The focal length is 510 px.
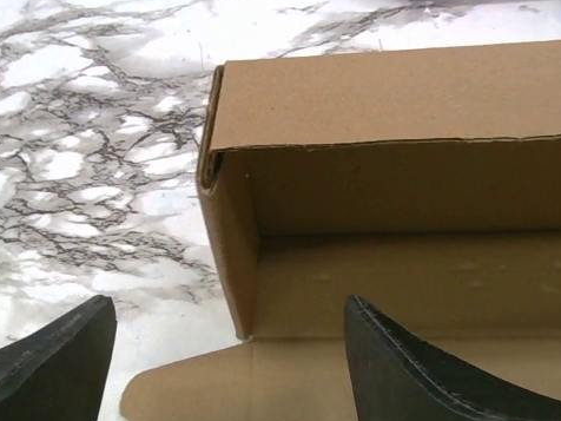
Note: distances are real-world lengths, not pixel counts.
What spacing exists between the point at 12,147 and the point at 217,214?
0.19 meters

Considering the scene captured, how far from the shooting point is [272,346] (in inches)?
7.77

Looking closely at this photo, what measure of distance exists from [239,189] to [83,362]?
8.0 cm

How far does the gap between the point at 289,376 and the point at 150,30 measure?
25.5 cm

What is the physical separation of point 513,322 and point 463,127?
0.11m

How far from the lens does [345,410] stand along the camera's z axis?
181 millimetres

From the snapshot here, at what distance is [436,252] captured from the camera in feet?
0.73

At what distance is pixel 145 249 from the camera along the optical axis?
0.753ft

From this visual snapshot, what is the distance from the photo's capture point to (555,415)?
2.56 inches

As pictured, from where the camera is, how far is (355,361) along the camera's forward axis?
13.3 centimetres

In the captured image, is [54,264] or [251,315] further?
[54,264]

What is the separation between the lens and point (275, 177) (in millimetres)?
193

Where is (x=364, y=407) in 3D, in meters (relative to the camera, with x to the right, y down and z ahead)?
(0.020, 0.048, 0.122)

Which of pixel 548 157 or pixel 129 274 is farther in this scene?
pixel 129 274

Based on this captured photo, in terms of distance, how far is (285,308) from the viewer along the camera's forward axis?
208mm

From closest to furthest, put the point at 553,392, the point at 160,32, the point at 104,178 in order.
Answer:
the point at 553,392
the point at 104,178
the point at 160,32

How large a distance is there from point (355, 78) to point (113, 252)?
137 millimetres

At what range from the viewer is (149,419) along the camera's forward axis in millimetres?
181

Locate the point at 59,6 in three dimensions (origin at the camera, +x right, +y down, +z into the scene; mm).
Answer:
(-161, -148, 371)

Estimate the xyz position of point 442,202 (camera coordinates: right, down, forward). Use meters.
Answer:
(0.064, -0.003, 0.206)

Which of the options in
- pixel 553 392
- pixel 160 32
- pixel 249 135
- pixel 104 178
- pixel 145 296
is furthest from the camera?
pixel 160 32

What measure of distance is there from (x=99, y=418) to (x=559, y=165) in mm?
191
